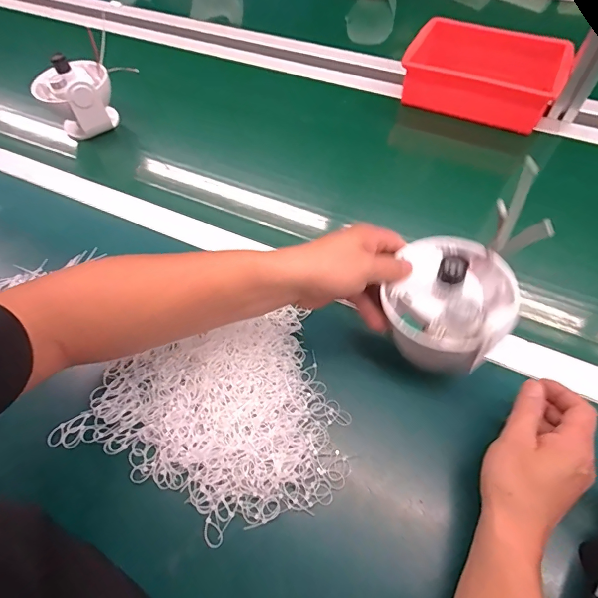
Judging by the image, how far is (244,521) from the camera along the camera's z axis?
357mm

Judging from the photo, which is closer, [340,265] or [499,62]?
[340,265]

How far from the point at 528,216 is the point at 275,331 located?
55.7 cm

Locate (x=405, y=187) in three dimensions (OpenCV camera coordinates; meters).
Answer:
(0.204, -0.213, 0.740)

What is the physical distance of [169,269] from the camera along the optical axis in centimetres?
33.0

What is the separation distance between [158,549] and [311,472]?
0.152 meters

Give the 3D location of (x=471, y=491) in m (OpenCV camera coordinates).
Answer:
(0.155, 0.173, 0.346)

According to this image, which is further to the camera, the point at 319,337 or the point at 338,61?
the point at 338,61

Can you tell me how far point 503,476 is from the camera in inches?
12.06

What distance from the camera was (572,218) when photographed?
0.658 meters

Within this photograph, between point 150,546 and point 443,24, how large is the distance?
864mm

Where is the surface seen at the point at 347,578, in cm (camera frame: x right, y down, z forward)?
(4.2, 23.9, 32.9)

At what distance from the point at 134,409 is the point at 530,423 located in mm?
371

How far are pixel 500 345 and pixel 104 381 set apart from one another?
46.9cm

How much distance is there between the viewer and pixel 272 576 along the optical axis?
334 millimetres

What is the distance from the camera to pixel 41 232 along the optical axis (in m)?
0.572

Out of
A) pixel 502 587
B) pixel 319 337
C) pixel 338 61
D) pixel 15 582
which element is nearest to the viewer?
pixel 15 582

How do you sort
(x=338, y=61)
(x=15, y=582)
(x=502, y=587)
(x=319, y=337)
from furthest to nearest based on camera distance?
(x=338, y=61), (x=319, y=337), (x=502, y=587), (x=15, y=582)

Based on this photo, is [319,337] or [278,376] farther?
[319,337]

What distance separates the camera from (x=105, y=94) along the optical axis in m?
0.627

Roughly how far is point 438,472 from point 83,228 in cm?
56.3

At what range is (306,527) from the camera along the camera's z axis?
0.353m

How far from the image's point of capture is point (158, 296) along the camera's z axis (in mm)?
322
